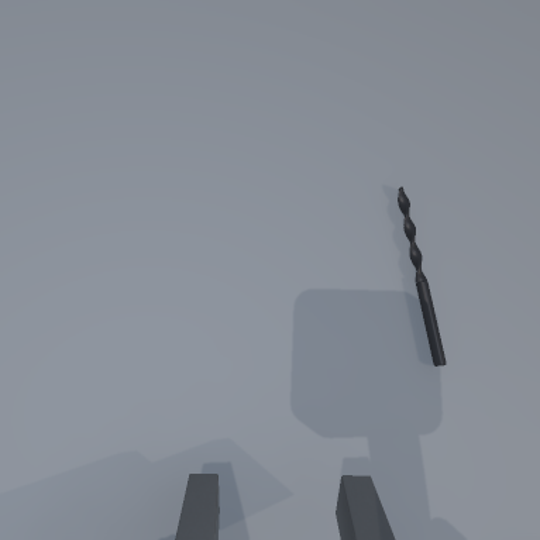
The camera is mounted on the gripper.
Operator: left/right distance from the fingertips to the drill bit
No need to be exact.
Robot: 2 in right
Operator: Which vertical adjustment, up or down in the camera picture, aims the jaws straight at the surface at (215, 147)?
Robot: up
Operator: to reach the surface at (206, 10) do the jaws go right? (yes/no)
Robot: no
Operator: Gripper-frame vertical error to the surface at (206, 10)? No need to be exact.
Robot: 5 in up
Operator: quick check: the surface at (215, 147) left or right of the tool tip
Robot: left
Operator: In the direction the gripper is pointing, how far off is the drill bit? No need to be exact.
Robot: about 2 in
